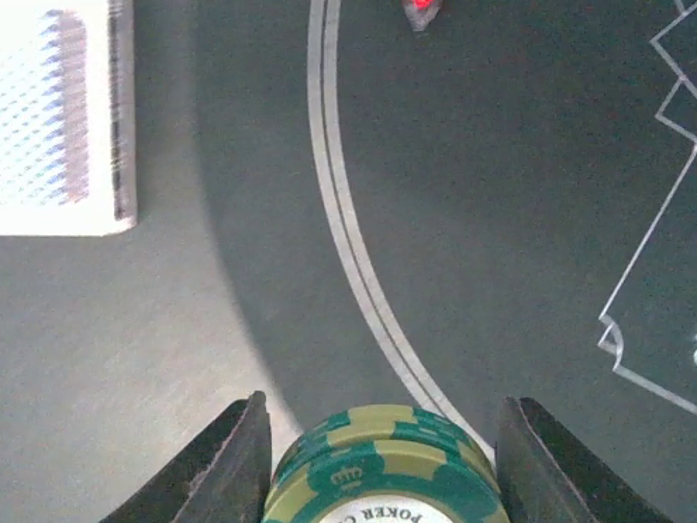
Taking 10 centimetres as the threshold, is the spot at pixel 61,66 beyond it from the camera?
yep
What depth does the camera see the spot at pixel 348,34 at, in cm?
18.8 centimetres
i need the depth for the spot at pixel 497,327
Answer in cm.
19.9 centimetres
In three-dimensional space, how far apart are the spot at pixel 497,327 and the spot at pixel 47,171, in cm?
15.8 centimetres
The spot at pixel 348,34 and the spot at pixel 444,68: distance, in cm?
3.5 centimetres
